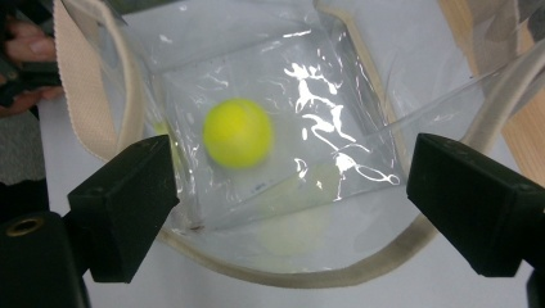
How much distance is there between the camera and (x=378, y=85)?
314 mm

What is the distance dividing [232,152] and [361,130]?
142mm

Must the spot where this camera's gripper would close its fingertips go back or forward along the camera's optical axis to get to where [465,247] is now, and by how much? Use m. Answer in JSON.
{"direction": "back", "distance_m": 0.036}

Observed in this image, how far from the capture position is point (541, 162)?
298mm

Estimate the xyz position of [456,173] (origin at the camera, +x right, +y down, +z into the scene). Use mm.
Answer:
(52, 6, 78)

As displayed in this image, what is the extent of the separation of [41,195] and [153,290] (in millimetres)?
310

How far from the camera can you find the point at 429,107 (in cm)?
30.5

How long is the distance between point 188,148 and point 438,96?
0.286m

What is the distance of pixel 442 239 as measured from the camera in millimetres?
278

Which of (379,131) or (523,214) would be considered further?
(379,131)

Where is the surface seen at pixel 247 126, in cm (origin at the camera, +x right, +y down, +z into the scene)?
(-2.4, -2.7, 27.5)

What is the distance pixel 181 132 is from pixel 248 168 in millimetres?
88

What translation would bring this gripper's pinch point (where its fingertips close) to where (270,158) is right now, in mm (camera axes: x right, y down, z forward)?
(-10, -1, 193)

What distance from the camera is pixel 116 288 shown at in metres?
0.287

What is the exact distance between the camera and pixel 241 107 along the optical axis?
281mm

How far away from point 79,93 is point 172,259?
0.198 m

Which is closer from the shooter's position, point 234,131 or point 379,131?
point 234,131

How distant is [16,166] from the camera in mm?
1209

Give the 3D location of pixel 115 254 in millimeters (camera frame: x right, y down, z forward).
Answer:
(-37, 24, 65)

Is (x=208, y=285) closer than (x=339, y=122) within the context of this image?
Yes

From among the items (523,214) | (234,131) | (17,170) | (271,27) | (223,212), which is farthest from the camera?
(17,170)

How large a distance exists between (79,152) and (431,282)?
405 mm

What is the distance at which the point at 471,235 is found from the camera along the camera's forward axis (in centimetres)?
7.4

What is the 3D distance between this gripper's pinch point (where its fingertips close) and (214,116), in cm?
18.9

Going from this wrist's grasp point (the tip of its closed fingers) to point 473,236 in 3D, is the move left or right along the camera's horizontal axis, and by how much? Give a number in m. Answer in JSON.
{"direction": "right", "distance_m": 0.045}

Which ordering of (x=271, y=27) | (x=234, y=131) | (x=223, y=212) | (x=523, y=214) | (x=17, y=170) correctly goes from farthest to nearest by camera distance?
(x=17, y=170) → (x=271, y=27) → (x=223, y=212) → (x=234, y=131) → (x=523, y=214)

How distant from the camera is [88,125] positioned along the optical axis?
0.153 metres
